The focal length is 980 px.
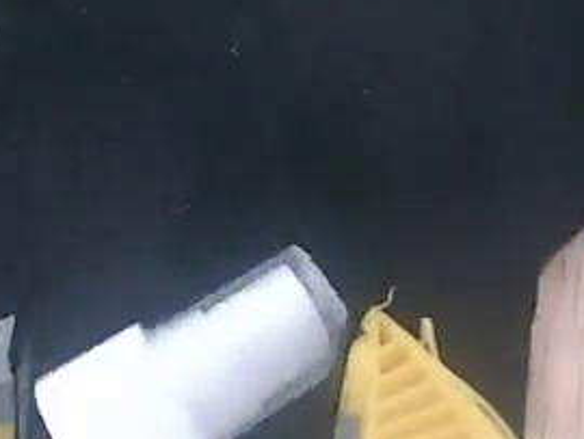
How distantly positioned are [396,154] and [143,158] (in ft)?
0.13

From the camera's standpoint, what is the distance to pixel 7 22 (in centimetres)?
16.4

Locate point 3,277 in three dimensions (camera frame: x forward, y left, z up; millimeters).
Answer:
(160, 48, -10)

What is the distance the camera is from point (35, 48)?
0.16 metres

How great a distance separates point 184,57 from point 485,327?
64mm

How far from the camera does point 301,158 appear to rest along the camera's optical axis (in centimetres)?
16.1

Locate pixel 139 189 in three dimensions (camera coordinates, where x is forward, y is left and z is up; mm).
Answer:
(161, 25, 5)

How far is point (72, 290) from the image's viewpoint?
6.29 inches

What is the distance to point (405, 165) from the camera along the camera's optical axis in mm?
160

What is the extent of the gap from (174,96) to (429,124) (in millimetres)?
41

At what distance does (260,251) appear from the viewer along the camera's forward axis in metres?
0.16

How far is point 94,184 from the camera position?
16.2 cm

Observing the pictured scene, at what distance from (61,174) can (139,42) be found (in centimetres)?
2.6

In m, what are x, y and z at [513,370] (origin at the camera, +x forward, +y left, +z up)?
(0.157, -0.033, -0.023)

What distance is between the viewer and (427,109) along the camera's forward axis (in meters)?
0.16

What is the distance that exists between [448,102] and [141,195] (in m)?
0.05

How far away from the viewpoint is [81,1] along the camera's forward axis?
0.535 feet

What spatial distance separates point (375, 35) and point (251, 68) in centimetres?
2.0
